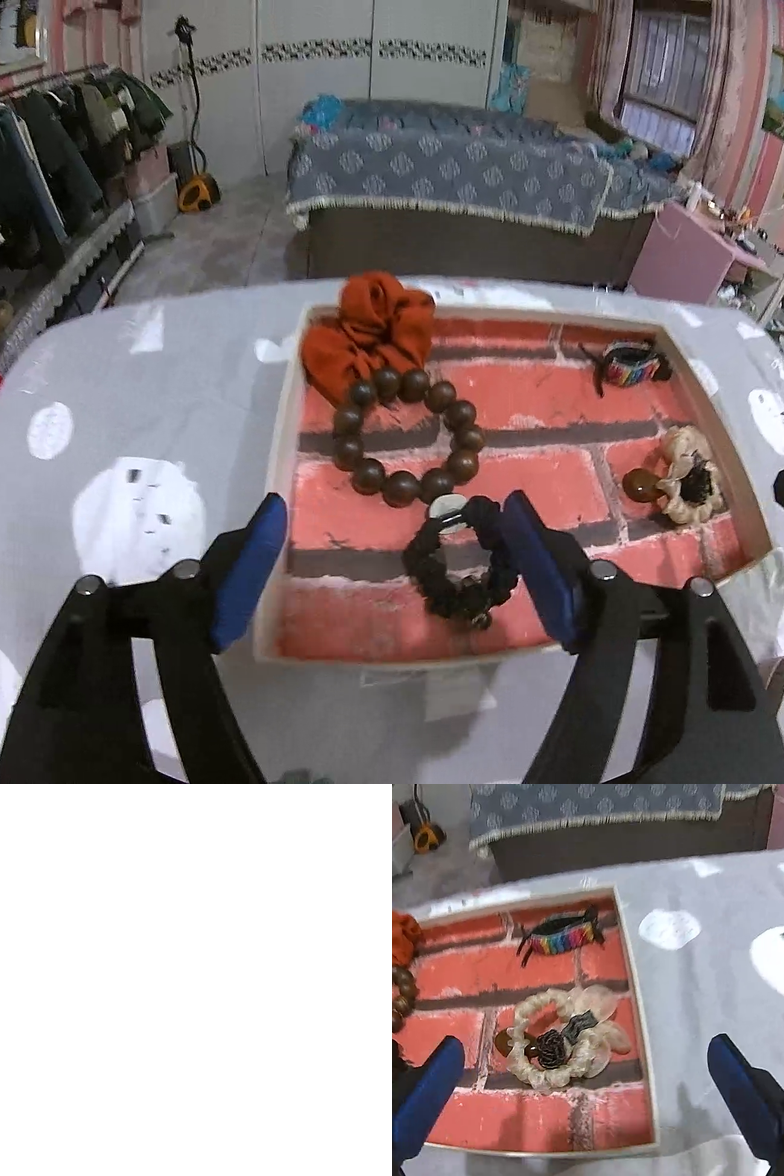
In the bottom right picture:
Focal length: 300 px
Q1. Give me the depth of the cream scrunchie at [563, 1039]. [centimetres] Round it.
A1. Around 19 centimetres.

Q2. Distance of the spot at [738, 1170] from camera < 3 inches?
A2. No.

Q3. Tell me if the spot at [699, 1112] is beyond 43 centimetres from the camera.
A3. No.

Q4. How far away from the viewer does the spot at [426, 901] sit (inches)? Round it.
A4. Around 74 inches.

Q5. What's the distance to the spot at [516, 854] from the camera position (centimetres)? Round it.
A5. Around 136 centimetres.

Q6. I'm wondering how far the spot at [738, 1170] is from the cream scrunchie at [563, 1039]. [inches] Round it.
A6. Around 6 inches.

